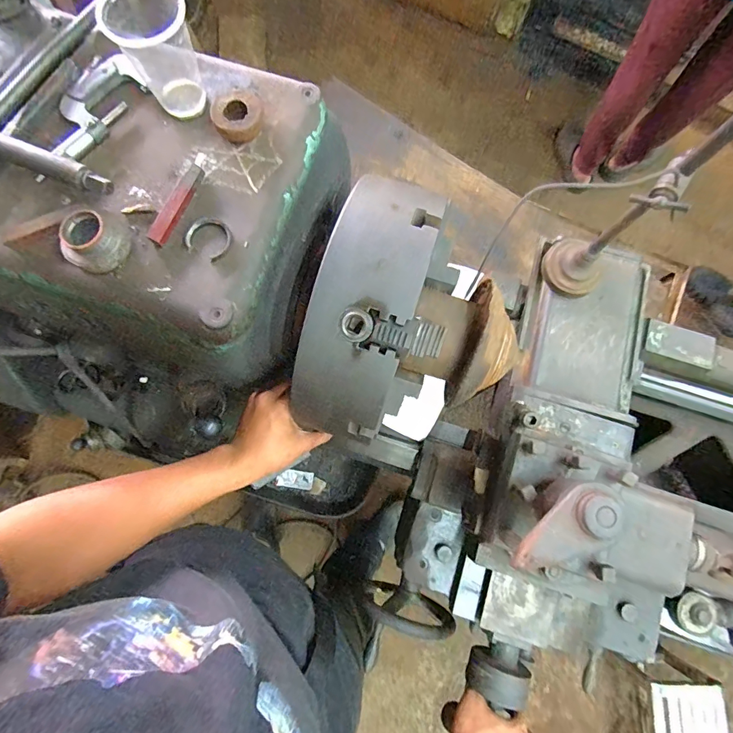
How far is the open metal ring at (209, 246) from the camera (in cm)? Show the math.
Edge pixels: (189, 228), (229, 249)
Physical span ~ 4.4 cm
Span in the image = sqrt((229 - 189)**2 + (249 - 228)**2) = 45 px
Focal length ~ 420 px
Depth = focal length * physical span / span in the image = 420 * 4.4 / 45 = 41.1 cm
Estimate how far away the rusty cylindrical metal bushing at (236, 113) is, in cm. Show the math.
Edge pixels: (236, 89), (236, 144)
Physical span ~ 5.5 cm
Span in the image = 144 - 89 = 55 px
Depth = focal length * physical span / span in the image = 420 * 5.5 / 55 = 42.0 cm
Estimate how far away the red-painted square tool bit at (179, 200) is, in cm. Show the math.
Edge pixels: (205, 155), (152, 243)
Physical span ~ 9.8 cm
Span in the image = sqrt((205 - 152)**2 + (243 - 155)**2) = 103 px
Depth = focal length * physical span / span in the image = 420 * 9.8 / 103 = 40.0 cm
